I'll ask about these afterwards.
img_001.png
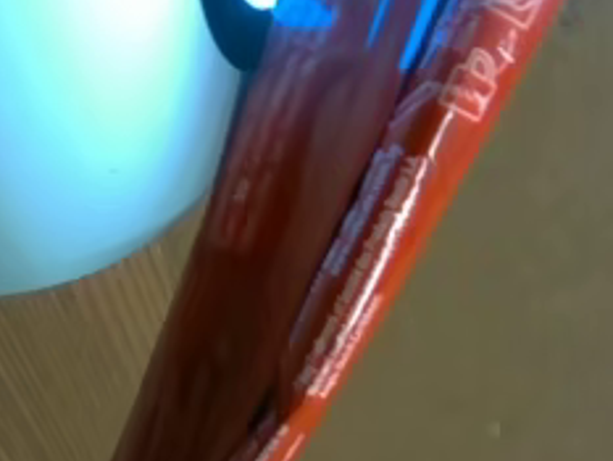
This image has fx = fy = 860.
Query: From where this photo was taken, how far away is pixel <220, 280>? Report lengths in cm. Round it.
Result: The camera is 8 cm from pixel <220, 280>.
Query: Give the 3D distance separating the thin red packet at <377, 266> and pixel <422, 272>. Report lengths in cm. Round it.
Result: They're about 24 cm apart.
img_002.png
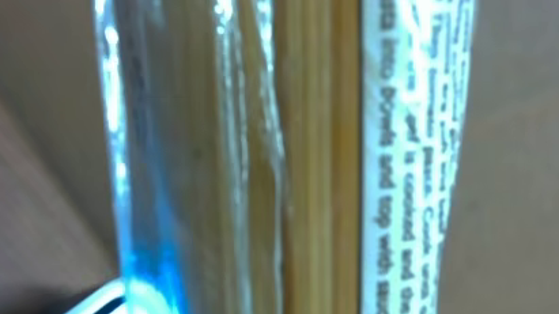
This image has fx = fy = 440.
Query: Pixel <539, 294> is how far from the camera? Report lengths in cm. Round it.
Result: Roughly 22 cm from the viewpoint.
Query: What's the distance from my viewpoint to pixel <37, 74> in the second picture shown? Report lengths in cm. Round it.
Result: 32 cm.
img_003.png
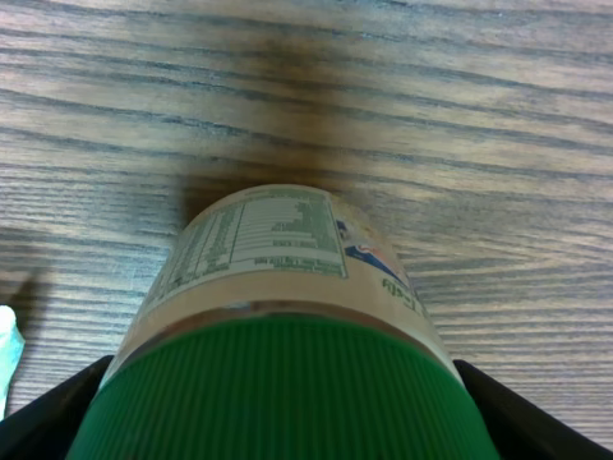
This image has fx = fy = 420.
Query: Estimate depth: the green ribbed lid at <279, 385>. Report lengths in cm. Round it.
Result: Estimated at 5 cm.
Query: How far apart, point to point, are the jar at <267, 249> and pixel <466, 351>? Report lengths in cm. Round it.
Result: Somewhere around 9 cm.
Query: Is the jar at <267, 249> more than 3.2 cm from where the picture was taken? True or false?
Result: True
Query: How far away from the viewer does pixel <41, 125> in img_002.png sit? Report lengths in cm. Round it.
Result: Pixel <41, 125> in img_002.png sits about 33 cm away.
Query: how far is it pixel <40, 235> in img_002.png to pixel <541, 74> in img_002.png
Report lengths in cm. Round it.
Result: I get 31 cm.
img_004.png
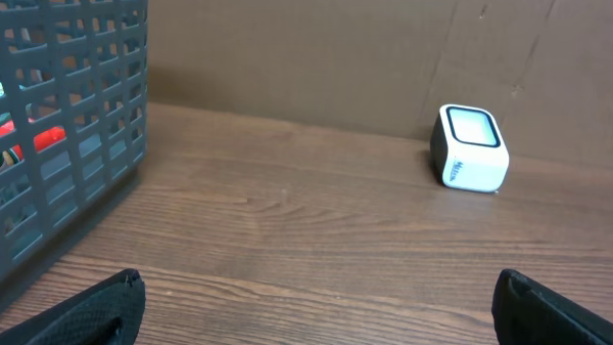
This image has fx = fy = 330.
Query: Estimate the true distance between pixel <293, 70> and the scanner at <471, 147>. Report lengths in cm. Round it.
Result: It's about 32 cm.
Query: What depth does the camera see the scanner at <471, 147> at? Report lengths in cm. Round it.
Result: It's roughly 47 cm from the lens.
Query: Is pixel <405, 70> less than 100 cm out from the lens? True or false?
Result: True
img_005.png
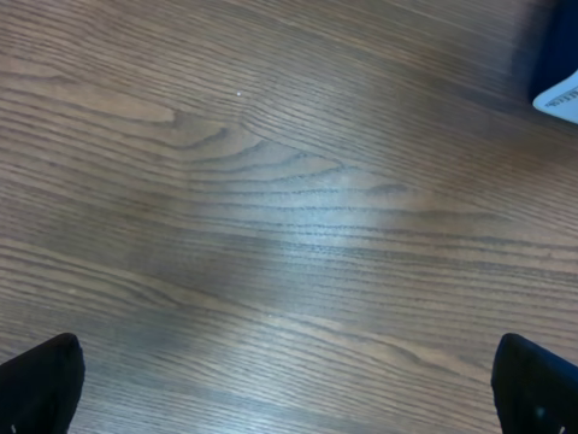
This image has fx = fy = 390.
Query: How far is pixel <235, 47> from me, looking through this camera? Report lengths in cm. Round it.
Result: Maybe 29 cm.
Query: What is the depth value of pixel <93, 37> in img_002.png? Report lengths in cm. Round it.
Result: Estimated at 29 cm.
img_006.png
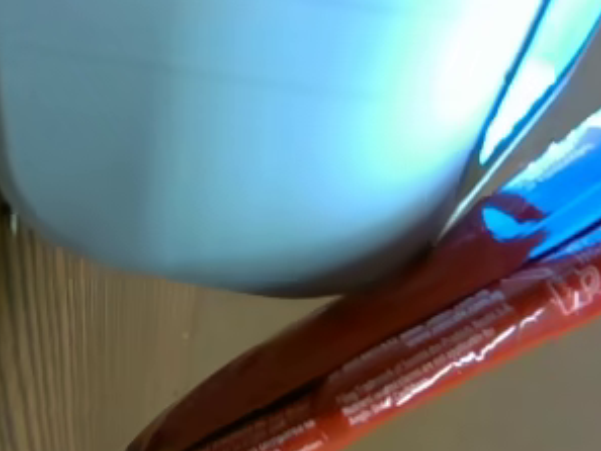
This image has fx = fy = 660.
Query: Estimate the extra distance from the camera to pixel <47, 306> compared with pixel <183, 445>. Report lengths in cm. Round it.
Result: About 3 cm further away.
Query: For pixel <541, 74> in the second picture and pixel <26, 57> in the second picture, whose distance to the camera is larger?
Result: Pixel <26, 57> in the second picture is further.
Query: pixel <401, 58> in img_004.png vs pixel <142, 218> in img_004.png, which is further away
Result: That would be pixel <401, 58> in img_004.png.
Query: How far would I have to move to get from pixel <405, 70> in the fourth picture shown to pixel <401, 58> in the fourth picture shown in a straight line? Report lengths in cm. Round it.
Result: I get 2 cm.
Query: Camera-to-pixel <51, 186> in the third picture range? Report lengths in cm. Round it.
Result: I'd say 11 cm.
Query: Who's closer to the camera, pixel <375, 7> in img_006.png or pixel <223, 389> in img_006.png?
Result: The closer one is pixel <375, 7> in img_006.png.
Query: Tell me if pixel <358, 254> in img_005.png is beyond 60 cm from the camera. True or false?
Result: False
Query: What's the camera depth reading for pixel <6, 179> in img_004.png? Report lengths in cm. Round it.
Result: About 23 cm from the camera.
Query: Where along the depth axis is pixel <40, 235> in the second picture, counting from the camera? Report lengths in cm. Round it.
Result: 30 cm or so.
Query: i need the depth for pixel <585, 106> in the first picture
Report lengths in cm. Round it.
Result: Maybe 26 cm.
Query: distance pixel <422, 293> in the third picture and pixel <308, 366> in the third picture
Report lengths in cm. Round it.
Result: Around 8 cm, point to point.
